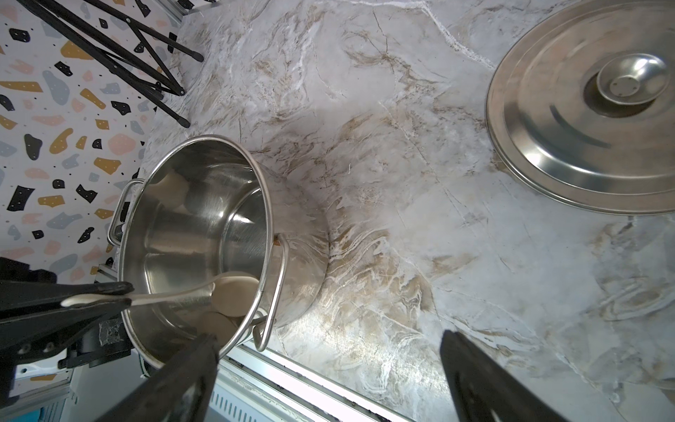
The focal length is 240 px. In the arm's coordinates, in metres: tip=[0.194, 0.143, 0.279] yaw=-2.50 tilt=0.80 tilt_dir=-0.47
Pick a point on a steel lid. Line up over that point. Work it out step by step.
Steel lid: pixel (580, 109)
Where the gripper would land: (411, 292)
Offset right in the picture: about 0.208 m
Offset up in the picture: about 0.204 m
Picture right, in the arm's axes = (cos(yaw), sin(yaw)) = (cos(-2.50), sin(-2.50)) = (-0.801, -0.598)
Picture up, in the arm's axes = (-sin(yaw), cos(yaw)) = (0.598, -0.801)
Move = offset right * picture right + offset up * picture up = 0.208 * (-0.801, -0.598) + 0.204 * (0.598, -0.801) = (-0.045, -0.288) m
New position = tip + move = (0.194, 0.143) + (-0.045, -0.288) = (0.149, -0.145) m
Distance to move = sqrt((-0.045)^2 + (-0.288)^2) = 0.291 m
Lined up before moving (within 0.02 m)? 0.291 >= 0.02, so no
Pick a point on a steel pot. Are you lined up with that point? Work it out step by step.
Steel pot: pixel (216, 217)
Where the gripper would land: (411, 292)
Offset right in the picture: about -0.344 m
Offset up in the picture: about 0.116 m
Picture right, in the arm's axes = (cos(yaw), sin(yaw)) = (cos(-2.50), sin(-2.50)) = (-0.801, -0.598)
Picture up, in the arm's axes = (-sin(yaw), cos(yaw)) = (0.598, -0.801)
Move = offset right * picture right + offset up * picture up = -0.344 * (-0.801, -0.598) + 0.116 * (0.598, -0.801) = (0.345, 0.113) m
New position = tip + move = (0.194, 0.143) + (0.345, 0.113) = (0.539, 0.256) m
Distance to move = sqrt(0.345^2 + 0.113^2) = 0.363 m
Lined up (within 0.02 m)? 0.363 >= 0.02, so no
